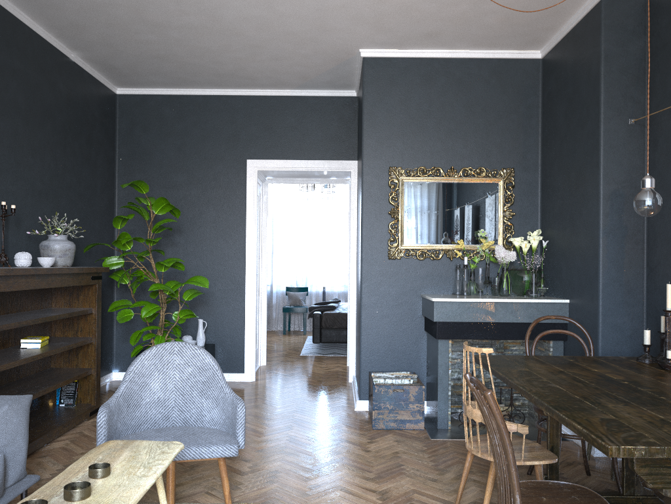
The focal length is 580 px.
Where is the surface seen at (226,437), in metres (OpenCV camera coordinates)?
(-0.50, 0.81, 2.67)

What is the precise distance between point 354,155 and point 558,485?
435 centimetres

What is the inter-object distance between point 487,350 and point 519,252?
230 cm

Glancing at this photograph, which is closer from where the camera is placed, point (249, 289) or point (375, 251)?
point (375, 251)

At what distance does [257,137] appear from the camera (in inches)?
237

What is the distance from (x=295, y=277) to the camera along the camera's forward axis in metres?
10.6

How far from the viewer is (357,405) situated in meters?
4.83

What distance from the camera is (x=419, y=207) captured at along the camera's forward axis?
484 centimetres

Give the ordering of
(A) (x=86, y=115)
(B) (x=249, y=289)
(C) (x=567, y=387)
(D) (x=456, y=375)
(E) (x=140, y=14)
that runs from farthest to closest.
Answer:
(B) (x=249, y=289) → (A) (x=86, y=115) → (D) (x=456, y=375) → (E) (x=140, y=14) → (C) (x=567, y=387)

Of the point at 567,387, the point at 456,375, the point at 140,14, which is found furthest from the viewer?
the point at 456,375

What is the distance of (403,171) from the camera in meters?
4.84

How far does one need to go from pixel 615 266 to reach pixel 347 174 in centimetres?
343

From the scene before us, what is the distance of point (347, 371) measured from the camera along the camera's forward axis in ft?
21.5

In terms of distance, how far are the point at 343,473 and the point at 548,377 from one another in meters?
1.40

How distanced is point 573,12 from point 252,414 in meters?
3.83

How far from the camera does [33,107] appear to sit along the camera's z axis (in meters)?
4.38

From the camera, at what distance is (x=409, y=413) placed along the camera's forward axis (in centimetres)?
426

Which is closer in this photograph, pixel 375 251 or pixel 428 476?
pixel 428 476

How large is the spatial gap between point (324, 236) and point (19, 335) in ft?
23.7

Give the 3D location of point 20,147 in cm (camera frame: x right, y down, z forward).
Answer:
(-228, -82, 421)

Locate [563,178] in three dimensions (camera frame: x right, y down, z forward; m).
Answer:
(1.72, -0.63, 4.38)

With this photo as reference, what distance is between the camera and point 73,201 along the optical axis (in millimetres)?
5067

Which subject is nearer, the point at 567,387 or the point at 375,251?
the point at 567,387
